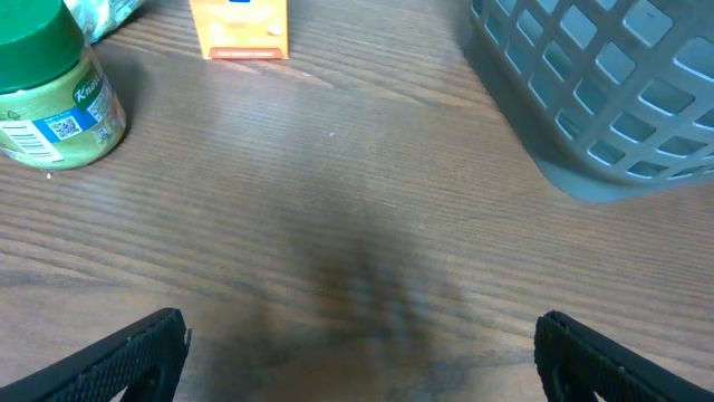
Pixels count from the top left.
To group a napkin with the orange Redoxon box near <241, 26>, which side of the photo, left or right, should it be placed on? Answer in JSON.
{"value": "left"}
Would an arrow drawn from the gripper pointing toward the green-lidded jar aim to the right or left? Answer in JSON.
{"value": "left"}
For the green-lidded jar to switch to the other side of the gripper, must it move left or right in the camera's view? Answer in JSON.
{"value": "right"}
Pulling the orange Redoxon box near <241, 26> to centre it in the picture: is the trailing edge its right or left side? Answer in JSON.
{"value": "left"}
